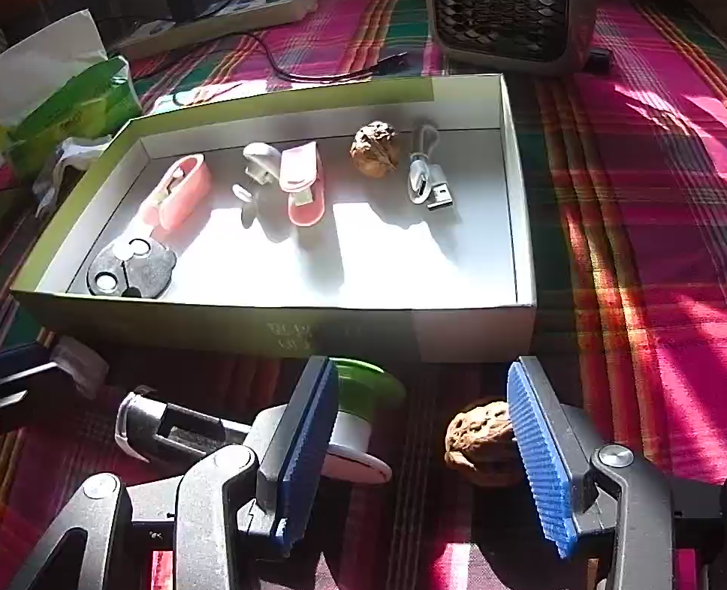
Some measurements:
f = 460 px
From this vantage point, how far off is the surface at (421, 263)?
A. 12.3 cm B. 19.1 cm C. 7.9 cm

B. 19.1 cm

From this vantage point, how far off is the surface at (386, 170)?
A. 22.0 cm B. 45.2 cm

A. 22.0 cm

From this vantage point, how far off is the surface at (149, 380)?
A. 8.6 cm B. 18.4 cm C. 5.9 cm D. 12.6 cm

B. 18.4 cm

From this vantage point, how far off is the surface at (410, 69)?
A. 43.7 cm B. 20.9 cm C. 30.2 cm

C. 30.2 cm

